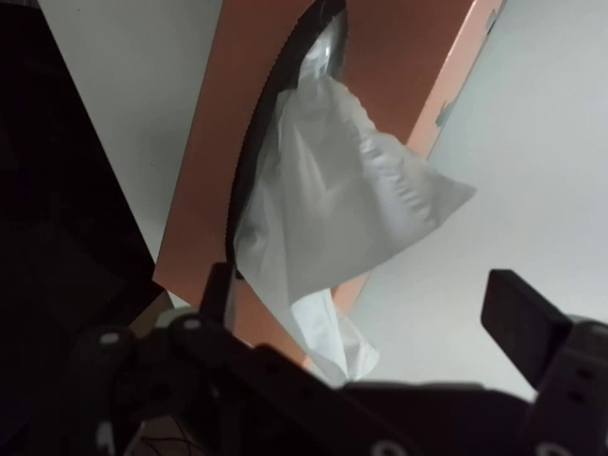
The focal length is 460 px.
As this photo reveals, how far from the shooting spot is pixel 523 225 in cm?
31.8

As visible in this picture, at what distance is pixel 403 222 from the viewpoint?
0.567 feet

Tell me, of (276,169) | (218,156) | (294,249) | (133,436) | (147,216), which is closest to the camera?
(133,436)

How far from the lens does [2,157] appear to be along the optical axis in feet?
1.82

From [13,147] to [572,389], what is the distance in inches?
25.33

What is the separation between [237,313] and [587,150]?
0.765ft

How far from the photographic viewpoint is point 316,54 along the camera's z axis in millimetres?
201

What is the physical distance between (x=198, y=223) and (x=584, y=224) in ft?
0.79

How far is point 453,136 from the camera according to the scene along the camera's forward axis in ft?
1.05

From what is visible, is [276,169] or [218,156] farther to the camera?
[218,156]

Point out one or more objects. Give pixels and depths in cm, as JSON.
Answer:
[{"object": "tissue", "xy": [335, 189], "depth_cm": 18.3}, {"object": "tabletop", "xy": [563, 158], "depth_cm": 29.9}, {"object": "box", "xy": [215, 139], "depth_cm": 25.4}]

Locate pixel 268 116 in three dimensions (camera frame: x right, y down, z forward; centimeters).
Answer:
(-1.6, -4.9, 20.2)

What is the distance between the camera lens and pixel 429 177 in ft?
0.57

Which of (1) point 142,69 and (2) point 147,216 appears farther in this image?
(2) point 147,216

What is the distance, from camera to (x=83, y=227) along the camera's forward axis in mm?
581

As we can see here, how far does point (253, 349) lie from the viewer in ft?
0.32

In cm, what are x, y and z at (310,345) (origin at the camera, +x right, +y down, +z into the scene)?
(0.3, 4.9, 19.2)

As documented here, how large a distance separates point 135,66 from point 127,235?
24.3cm
